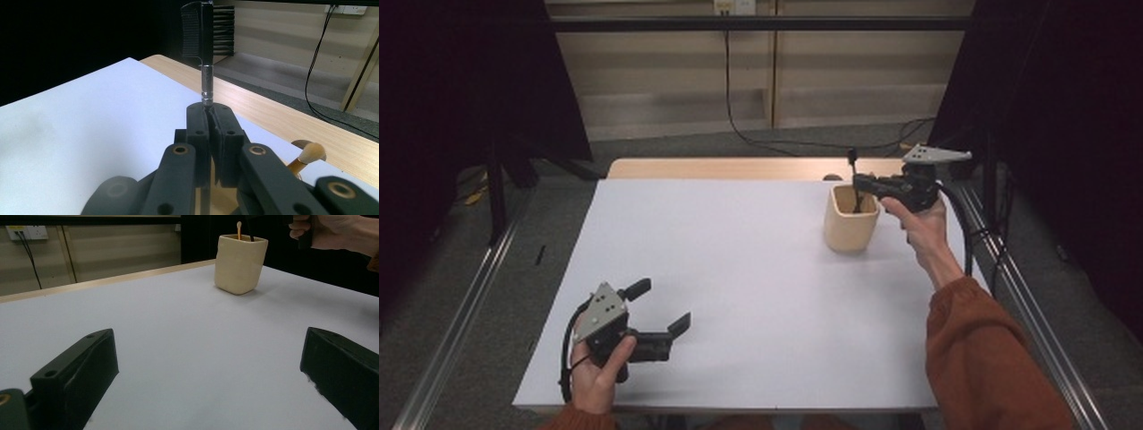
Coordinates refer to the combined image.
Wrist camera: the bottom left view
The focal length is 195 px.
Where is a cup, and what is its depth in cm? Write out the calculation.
Location: (240, 264)
Endpoints: (216, 260), (261, 268)
Size in the image = sqrt((261 - 216)**2 + (268 - 260)**2) = 46 px
Actual size ~ 9.6 cm
Distance from the camera = focal length * actual size / size in the image = 195 * 9.6 / 46 = 40.7 cm
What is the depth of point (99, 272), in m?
1.483
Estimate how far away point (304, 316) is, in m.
0.363
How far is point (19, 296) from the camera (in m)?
0.395
